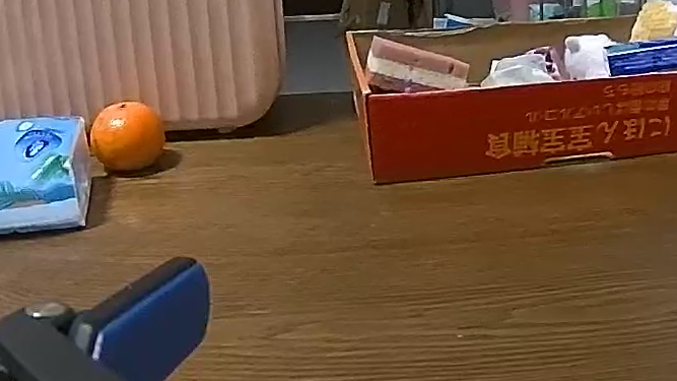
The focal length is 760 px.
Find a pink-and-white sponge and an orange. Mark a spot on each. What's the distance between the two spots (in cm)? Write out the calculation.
Pink-and-white sponge: at (419, 64), depth ≈ 56.0 cm
Orange: at (128, 137), depth ≈ 57.7 cm
Offset in the image plane ≈ 24.6 cm
Depth offset = 57.7 - 56.0 = 1.7 cm
Straight-line distance = √(offset in the image plane² + depth offset²) = √(24.6² + 1.7²) = 24.7 cm
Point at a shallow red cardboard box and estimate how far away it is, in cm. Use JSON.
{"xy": [559, 135], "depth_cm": 58.4}
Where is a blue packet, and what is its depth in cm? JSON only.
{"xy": [651, 56], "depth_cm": 62.4}
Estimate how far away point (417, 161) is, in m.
0.567
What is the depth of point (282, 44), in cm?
69.6
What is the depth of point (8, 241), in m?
0.466
